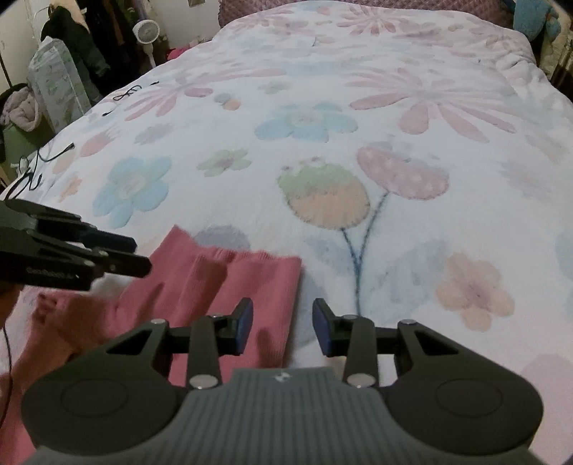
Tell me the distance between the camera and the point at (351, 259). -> 21.5 centimeters.
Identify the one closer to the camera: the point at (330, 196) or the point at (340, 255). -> The point at (340, 255).
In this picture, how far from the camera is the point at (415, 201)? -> 24.4 centimeters.
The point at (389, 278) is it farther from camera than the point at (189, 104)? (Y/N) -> N.
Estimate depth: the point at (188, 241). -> 24.5 centimeters.
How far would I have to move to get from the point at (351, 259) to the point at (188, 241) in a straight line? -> 14.9 centimeters.
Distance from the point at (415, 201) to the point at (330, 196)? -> 8.8 centimeters.
